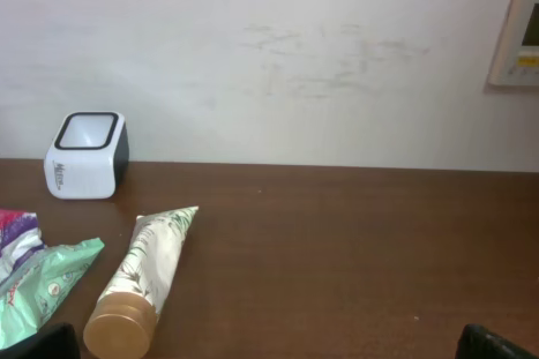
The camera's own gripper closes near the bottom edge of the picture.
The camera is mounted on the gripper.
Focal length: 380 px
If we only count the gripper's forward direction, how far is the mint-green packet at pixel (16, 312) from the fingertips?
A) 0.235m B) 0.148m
B) 0.148m
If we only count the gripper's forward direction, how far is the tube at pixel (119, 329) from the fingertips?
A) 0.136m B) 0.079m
A) 0.136m
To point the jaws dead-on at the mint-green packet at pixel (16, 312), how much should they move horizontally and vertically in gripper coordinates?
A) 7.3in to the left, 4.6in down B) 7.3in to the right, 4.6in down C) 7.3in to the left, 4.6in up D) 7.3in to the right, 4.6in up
A) 7.3in to the left, 4.6in down
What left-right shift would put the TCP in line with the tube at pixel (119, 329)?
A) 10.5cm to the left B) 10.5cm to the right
A) 10.5cm to the left
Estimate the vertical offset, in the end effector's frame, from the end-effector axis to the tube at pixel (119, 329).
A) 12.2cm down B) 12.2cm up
A) 12.2cm down
